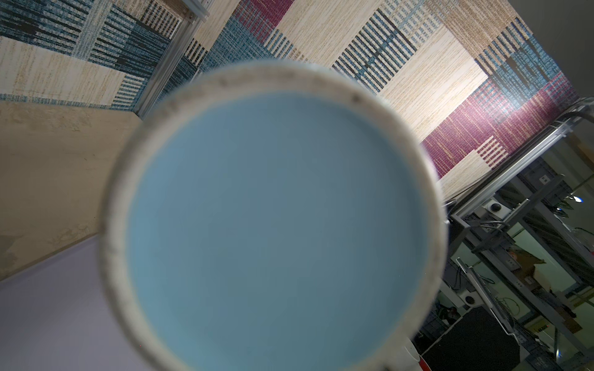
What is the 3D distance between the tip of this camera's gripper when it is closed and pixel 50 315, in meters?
0.336

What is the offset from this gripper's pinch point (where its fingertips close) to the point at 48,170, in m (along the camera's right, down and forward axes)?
(-0.418, -0.065, 0.273)

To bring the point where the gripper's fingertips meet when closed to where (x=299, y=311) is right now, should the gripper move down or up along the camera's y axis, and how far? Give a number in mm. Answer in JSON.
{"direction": "up", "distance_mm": 17}

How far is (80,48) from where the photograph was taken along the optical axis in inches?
18.77

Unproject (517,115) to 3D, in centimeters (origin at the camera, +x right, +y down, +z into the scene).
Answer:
(67.6, -17.3, 60.2)

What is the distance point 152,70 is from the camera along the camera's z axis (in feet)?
2.257

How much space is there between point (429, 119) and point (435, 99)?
0.175 ft

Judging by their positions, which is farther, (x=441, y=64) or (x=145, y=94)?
(x=145, y=94)

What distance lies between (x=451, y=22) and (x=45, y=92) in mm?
1032

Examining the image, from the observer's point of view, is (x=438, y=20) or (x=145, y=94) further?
(x=145, y=94)

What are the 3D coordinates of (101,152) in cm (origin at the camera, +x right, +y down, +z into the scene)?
(-42.3, -5.7, 48.1)

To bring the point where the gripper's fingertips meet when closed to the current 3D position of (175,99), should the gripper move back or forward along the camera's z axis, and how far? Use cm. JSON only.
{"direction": "back", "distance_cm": 4.7}

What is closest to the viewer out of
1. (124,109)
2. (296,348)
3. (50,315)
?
(296,348)

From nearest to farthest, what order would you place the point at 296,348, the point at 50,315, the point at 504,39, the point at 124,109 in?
the point at 296,348
the point at 50,315
the point at 504,39
the point at 124,109

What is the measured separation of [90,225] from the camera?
0.353 m

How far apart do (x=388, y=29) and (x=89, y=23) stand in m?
0.744

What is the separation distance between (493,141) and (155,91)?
109.5 cm

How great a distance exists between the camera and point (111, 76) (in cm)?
58.2

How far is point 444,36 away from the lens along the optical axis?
57.5 cm

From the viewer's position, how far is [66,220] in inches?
13.13

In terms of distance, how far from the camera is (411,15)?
1.883ft

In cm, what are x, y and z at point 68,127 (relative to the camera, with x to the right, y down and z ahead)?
(-48.3, -10.8, 46.3)

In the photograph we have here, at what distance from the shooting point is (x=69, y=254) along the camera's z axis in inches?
11.89

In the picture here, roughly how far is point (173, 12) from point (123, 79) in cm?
23.8

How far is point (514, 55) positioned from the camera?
22.29 inches

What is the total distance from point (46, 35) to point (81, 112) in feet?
0.531

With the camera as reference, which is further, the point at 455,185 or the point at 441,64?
the point at 455,185
